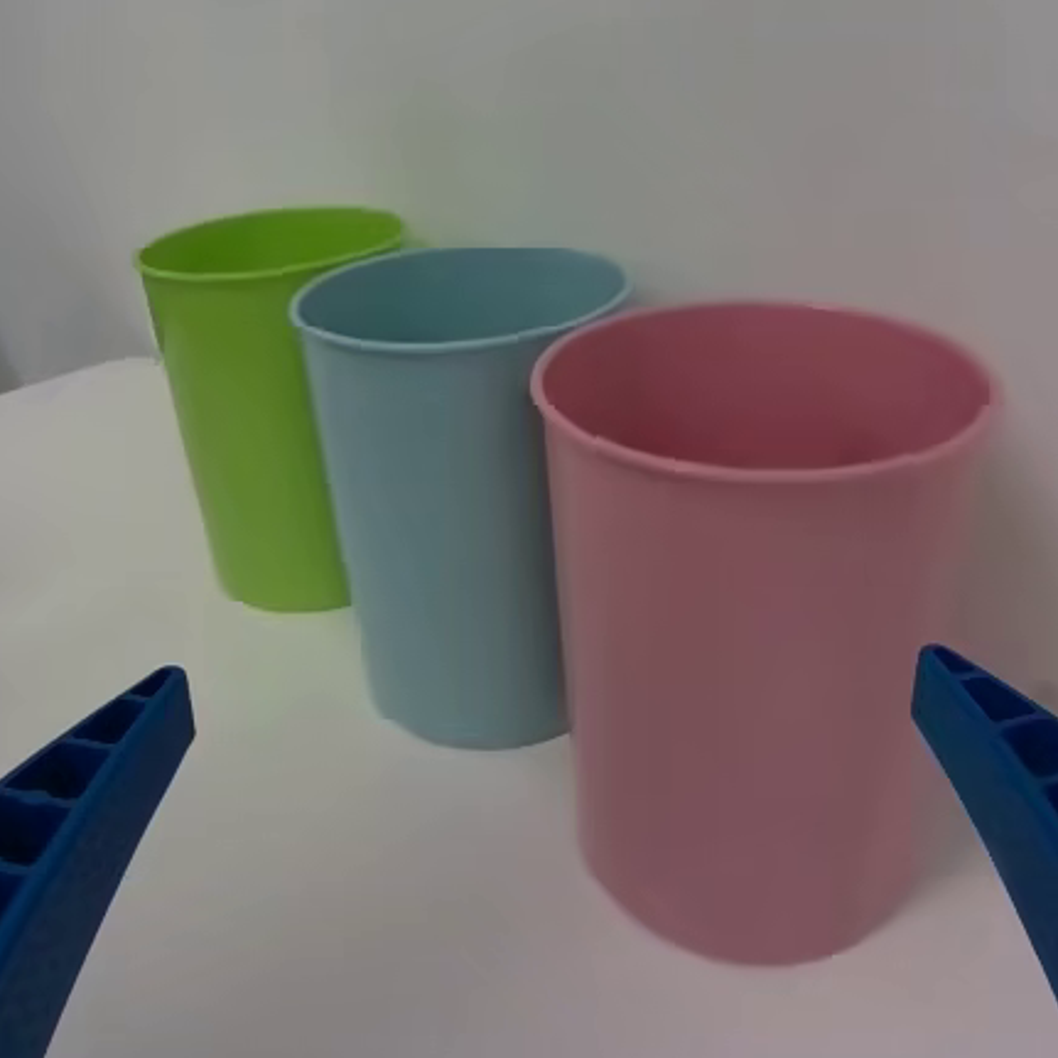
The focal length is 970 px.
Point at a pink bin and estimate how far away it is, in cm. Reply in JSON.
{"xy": [764, 614], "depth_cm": 30.6}
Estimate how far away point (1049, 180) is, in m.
0.359
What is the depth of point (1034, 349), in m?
0.385
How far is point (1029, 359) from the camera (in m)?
0.388
